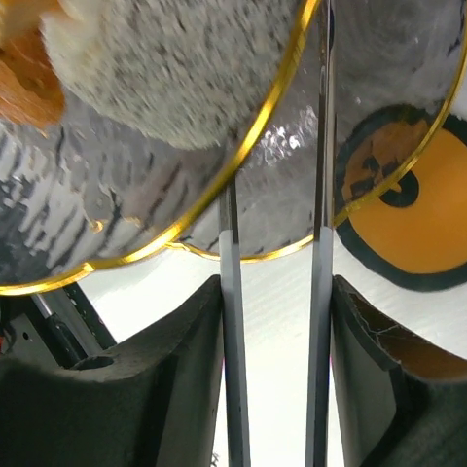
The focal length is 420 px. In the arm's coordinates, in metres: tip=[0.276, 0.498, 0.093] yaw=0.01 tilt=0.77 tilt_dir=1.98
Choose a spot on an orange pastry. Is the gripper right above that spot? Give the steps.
Orange pastry: at (6, 78)
Going straight down, the gripper lands at: (331, 240)
Error right in the picture ≈ -0.063 m
Error up in the picture ≈ 0.067 m
Picture right, in the arm's axes = (cos(yaw), sin(yaw)) = (cos(0.01), sin(0.01)) = (1.000, 0.010)
Picture up, in the arm's axes = (-sin(yaw), cos(yaw)) = (-0.010, 1.000)
Move = error right × picture right + error up × picture up = -0.063 × (1.000, 0.010) + 0.067 × (-0.010, 1.000) = (-0.064, 0.066) m
Target = tip + move = (0.276, 0.498) + (-0.064, 0.066) = (0.212, 0.564) m
Length of the move = √((-0.064)² + 0.066²) = 0.092 m
Lined up (within 0.02 m)? 0.092 ≥ 0.02, so no
